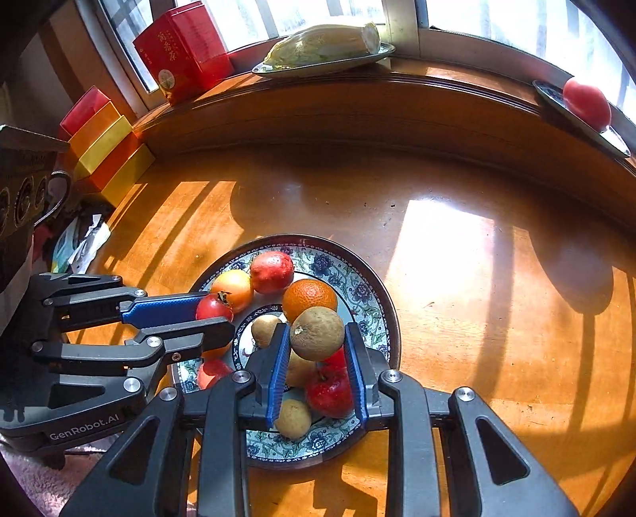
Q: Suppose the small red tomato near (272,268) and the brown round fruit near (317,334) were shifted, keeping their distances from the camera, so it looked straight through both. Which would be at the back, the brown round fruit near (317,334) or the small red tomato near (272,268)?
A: the small red tomato
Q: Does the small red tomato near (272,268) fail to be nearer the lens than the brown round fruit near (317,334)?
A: yes
